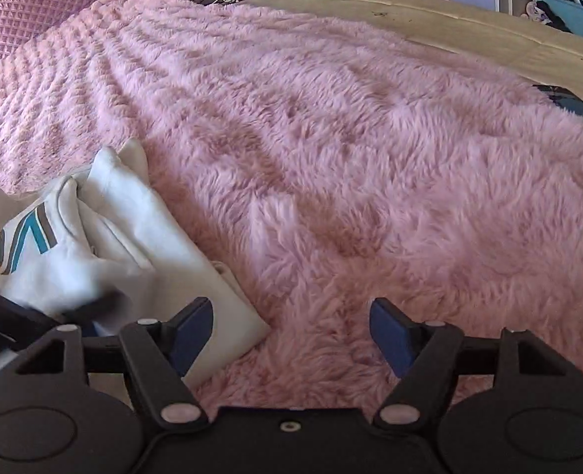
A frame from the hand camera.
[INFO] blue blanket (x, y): Not found.
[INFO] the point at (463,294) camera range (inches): 6.1
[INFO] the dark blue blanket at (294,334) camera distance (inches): Not in the image.
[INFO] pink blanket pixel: (389,147)
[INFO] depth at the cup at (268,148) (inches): Not in frame.
